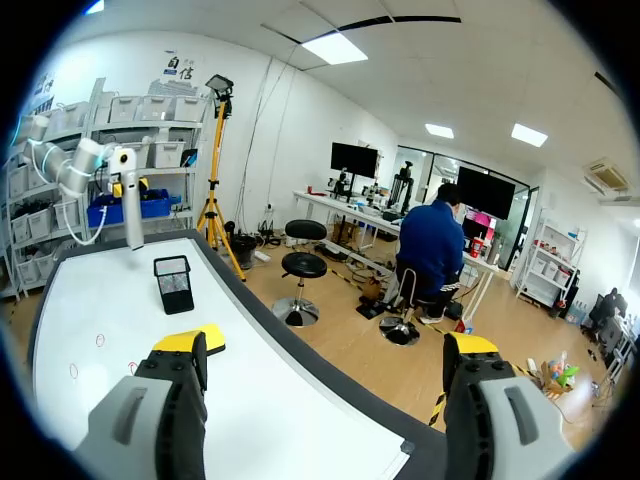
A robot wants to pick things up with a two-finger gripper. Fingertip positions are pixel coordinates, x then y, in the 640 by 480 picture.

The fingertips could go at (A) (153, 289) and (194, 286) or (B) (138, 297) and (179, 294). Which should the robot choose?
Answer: A

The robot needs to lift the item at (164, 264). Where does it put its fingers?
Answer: [[153, 279], [191, 273]]

